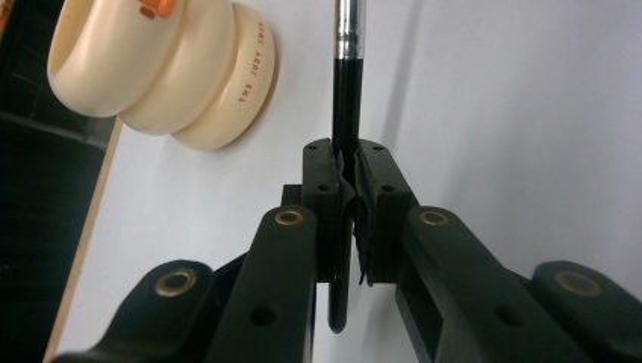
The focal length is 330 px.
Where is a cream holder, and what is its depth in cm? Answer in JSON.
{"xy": [161, 62], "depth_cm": 15.9}
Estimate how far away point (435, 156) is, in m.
0.136
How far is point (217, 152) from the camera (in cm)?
24.0
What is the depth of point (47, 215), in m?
1.341
